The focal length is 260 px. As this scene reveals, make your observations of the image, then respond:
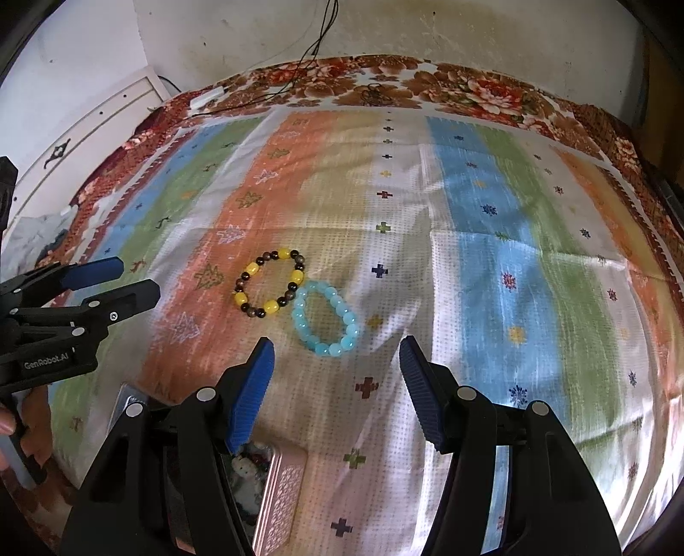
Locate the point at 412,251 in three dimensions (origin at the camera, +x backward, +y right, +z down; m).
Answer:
(-0.266, 0.075, -0.030)

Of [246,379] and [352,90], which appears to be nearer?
[246,379]

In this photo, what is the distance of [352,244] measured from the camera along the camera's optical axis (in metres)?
0.280

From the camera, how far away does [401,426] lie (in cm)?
17.1

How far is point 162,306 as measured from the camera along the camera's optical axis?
0.828 ft

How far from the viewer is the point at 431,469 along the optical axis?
0.147 metres

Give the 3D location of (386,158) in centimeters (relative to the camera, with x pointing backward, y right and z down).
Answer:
(-38.0, 7.2, -19.1)

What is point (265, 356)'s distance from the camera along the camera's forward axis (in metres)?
0.103

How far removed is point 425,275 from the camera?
0.247m

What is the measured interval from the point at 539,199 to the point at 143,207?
69.7 cm

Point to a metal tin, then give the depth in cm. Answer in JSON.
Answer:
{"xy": [278, 492], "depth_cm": 10.7}

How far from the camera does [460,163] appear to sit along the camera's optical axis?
0.366 m

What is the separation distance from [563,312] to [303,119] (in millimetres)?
592

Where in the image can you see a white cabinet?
(86, 141)

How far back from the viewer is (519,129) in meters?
0.477

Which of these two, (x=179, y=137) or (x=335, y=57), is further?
(x=335, y=57)

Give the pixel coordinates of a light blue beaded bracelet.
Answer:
(325, 319)

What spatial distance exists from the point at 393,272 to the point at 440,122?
43.5 cm

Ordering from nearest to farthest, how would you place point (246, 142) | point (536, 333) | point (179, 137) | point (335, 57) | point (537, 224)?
point (536, 333)
point (537, 224)
point (246, 142)
point (179, 137)
point (335, 57)

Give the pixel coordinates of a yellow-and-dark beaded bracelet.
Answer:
(271,289)

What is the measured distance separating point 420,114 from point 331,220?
16.32 inches
